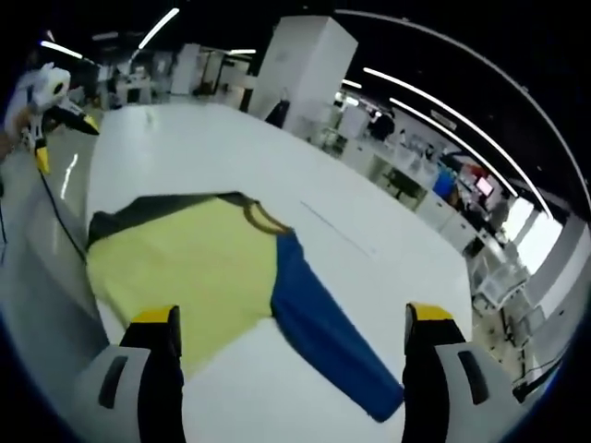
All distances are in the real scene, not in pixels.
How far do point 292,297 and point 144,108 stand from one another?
5.563ft

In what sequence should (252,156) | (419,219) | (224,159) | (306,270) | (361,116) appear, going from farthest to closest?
(361,116)
(419,219)
(252,156)
(224,159)
(306,270)

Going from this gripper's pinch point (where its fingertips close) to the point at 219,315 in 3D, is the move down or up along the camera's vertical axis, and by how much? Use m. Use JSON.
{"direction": "down", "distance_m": 0.084}

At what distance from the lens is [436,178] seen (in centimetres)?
181.0

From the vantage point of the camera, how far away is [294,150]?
0.99 m

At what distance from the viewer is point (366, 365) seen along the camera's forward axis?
248 mm

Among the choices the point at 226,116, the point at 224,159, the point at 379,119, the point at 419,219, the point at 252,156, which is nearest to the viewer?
the point at 224,159

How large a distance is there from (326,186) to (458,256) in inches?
31.50

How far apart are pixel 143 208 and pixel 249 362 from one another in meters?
0.38

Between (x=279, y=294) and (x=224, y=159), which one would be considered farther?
(x=224, y=159)

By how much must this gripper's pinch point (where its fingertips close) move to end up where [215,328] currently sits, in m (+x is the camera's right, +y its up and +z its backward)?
(-0.122, -0.098, -0.110)

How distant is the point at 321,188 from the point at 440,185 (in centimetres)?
197.0

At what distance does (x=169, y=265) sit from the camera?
28.4 centimetres

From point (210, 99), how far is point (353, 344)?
6796 mm

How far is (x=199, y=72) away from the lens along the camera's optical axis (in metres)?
4.15

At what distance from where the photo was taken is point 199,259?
318 mm

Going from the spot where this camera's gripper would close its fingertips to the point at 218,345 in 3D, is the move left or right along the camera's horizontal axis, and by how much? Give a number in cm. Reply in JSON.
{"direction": "left", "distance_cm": 11.4}

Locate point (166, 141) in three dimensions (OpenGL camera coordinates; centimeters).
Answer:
(-52.5, 33.6, -64.7)

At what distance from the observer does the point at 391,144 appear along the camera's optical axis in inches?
186.15

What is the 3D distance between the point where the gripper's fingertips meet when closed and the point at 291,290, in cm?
21.9

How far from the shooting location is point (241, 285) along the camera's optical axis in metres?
0.31

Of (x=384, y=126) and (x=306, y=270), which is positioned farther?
(x=384, y=126)

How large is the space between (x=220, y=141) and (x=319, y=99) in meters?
2.65

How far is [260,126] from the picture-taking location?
3.995ft

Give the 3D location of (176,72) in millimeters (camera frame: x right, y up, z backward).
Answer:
(-3341, 4338, -3672)

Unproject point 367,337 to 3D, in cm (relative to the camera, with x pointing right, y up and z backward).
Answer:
(13.9, -21.4, -29.9)
